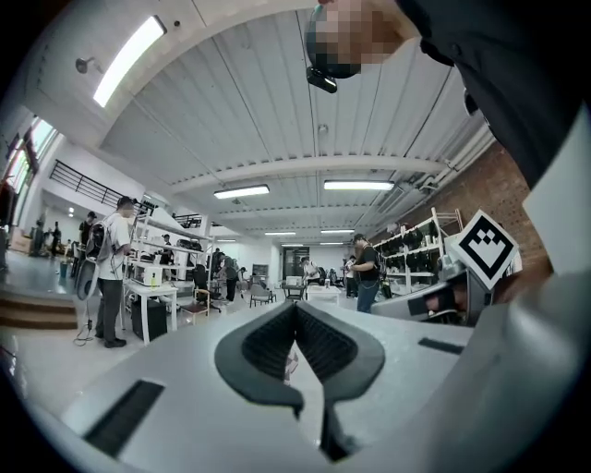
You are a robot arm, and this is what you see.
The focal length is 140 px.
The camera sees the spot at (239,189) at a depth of 2.342m.
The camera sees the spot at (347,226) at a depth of 4.691m.
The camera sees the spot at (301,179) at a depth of 2.655m.
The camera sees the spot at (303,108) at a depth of 1.268m.
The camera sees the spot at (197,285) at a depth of 2.632m.
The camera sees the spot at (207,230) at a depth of 3.805m.
